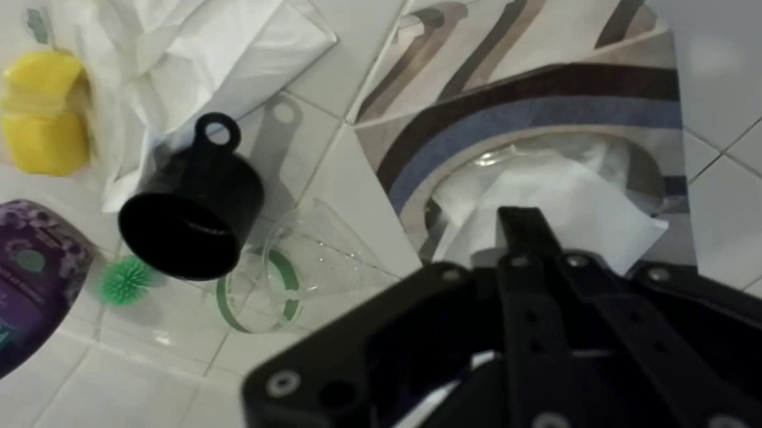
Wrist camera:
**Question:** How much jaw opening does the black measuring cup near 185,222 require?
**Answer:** about 9.5 cm

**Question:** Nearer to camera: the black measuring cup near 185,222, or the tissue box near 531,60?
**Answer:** the tissue box

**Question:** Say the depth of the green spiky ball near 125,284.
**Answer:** about 40.3 cm

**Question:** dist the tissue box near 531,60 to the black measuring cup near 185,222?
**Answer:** about 30.3 cm

